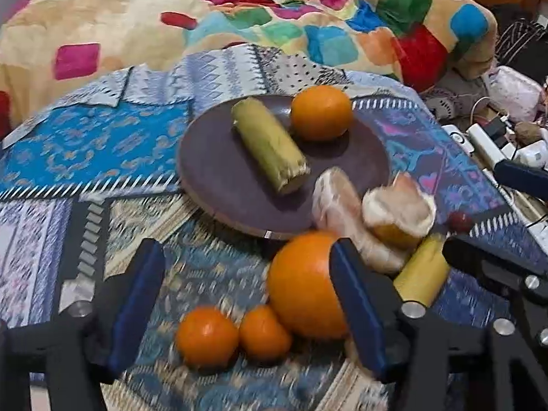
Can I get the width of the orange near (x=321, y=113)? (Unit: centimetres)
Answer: 6.1
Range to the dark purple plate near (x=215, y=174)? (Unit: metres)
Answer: 0.287
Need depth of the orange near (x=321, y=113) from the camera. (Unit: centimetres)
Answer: 30.2
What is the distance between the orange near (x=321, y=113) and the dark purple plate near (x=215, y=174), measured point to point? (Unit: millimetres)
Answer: 113
